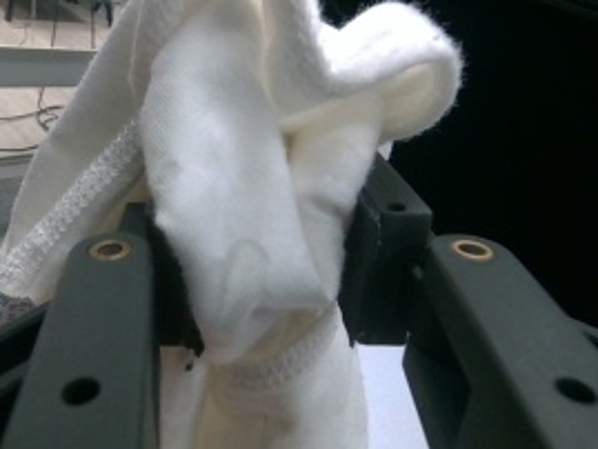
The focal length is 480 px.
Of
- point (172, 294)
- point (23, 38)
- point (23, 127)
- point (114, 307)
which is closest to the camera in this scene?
point (114, 307)

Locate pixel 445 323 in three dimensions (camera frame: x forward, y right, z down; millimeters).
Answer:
(77, 22, 15)

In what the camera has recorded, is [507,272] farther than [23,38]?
No

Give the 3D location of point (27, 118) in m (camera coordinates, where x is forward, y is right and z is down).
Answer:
(1.906, -1.154, -0.453)

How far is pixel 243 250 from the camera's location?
0.273ft

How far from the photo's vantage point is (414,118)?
105 mm

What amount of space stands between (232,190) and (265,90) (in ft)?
0.07

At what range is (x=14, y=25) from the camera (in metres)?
2.65

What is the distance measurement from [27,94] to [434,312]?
2.45 meters

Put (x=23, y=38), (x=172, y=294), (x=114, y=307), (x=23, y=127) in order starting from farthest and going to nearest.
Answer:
(x=23, y=38) → (x=23, y=127) → (x=172, y=294) → (x=114, y=307)

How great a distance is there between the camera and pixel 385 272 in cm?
9.0

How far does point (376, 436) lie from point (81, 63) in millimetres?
1676

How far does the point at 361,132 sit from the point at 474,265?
0.03 metres

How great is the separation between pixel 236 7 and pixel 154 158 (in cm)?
3.3

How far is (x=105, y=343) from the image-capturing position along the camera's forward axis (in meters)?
0.06

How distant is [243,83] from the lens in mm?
89

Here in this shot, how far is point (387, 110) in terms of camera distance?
4.01 inches

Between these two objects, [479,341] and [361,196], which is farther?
[361,196]

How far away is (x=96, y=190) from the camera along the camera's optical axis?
0.321 feet

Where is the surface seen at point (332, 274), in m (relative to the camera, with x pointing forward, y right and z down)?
(0.092, 0.006, 0.009)

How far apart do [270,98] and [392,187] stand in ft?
0.09

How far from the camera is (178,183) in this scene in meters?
0.08

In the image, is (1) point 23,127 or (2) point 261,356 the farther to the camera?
(1) point 23,127
